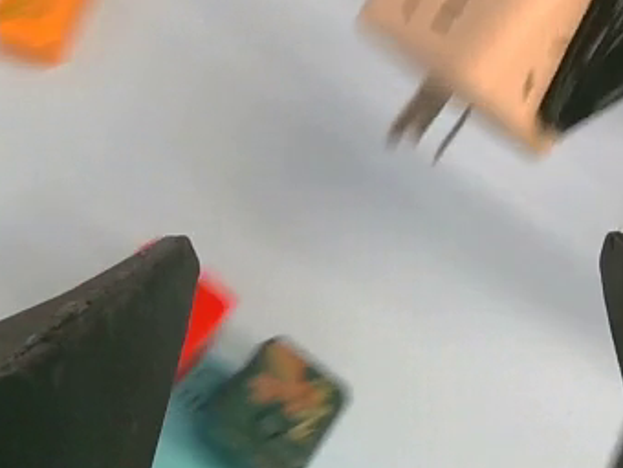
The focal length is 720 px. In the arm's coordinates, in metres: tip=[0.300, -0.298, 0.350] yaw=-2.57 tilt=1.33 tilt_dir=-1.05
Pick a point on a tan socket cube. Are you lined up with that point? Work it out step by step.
Tan socket cube: pixel (480, 4)
Spot straight below the gripper: (290, 406)
Error right in the picture ≈ 0.025 m
Error up in the picture ≈ 0.074 m
Picture right, in the arm's axes = (cos(yaw), sin(yaw)) = (cos(-2.57), sin(-2.57)) = (-0.841, -0.541)
Picture up, in the arm's axes = (-sin(yaw), cos(yaw)) = (0.541, -0.841)
Move = error right · picture right + error up · picture up = 0.025 · (-0.841, -0.541) + 0.074 · (0.541, -0.841) = (0.019, -0.076) m
Goal = tip + move = (0.300, -0.298) + (0.019, -0.076) = (0.319, -0.374) m
Length of the move = √(0.019² + (-0.076)²) = 0.078 m
Lined up (within 0.02 m)? 0.078 ≥ 0.02, so no
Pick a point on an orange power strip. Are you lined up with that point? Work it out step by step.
Orange power strip: pixel (28, 19)
Spot straight below the gripper: (290, 406)
Error right in the picture ≈ -0.191 m
Error up in the picture ≈ 0.255 m
Picture right, in the arm's axes = (cos(yaw), sin(yaw)) = (cos(-2.57), sin(-2.57)) = (-0.841, -0.541)
Picture up, in the arm's axes = (-sin(yaw), cos(yaw)) = (0.541, -0.841)
Move = error right · picture right + error up · picture up = -0.191 · (-0.841, -0.541) + 0.255 · (0.541, -0.841) = (0.299, -0.111) m
Goal = tip + move = (0.300, -0.298) + (0.299, -0.111) = (0.599, -0.409) m
Length of the move = √(0.299² + (-0.111)²) = 0.319 m
Lined up (within 0.02 m)? 0.319 ≥ 0.02, so no
